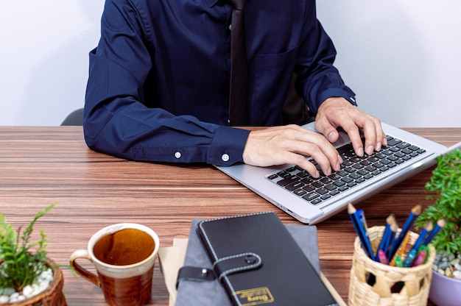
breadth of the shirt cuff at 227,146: 6 cm.
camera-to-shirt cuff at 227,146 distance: 122 cm.
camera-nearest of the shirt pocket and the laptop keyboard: The laptop keyboard.
